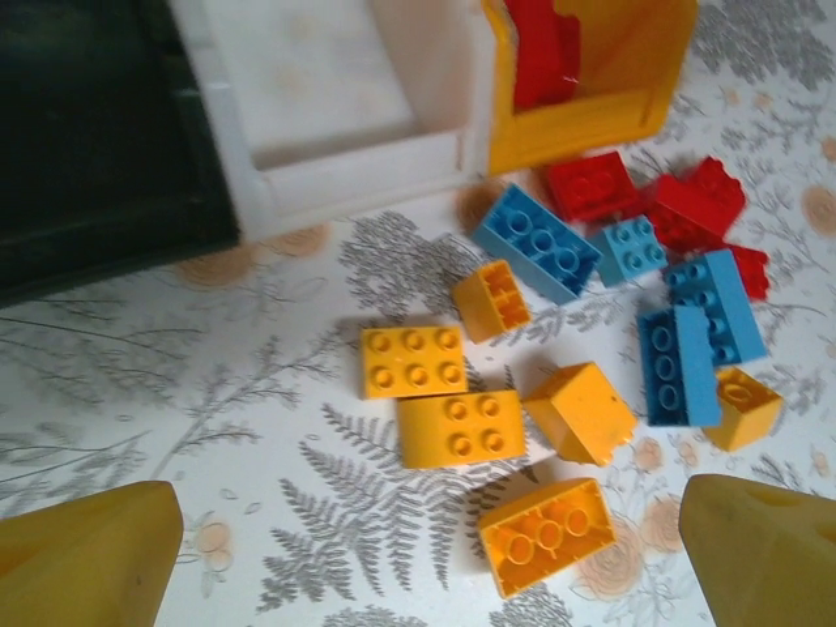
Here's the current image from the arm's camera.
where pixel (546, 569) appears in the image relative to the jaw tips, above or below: below
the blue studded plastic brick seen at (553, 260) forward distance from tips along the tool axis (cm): 18.3
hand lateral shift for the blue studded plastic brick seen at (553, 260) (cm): right: 6.6
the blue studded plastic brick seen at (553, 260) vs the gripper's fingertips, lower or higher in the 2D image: higher
